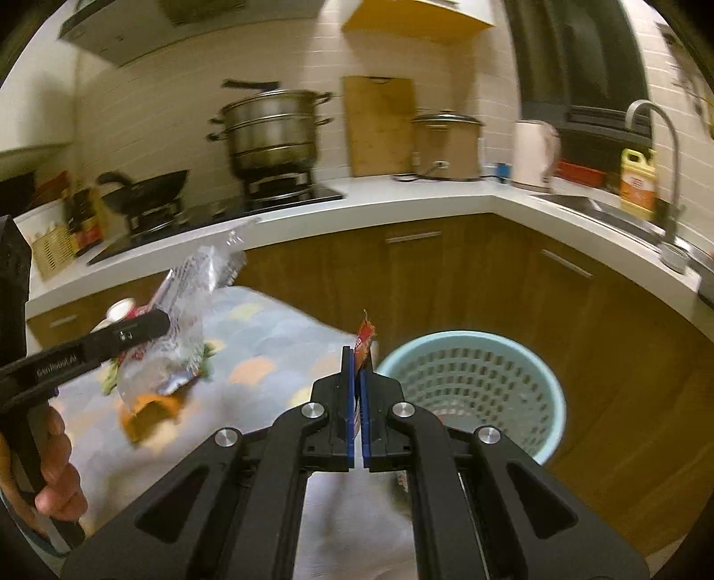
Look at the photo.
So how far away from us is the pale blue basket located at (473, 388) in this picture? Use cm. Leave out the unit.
44.8
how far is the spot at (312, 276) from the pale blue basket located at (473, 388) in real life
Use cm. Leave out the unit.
40.7
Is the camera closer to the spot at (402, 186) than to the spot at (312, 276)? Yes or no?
No
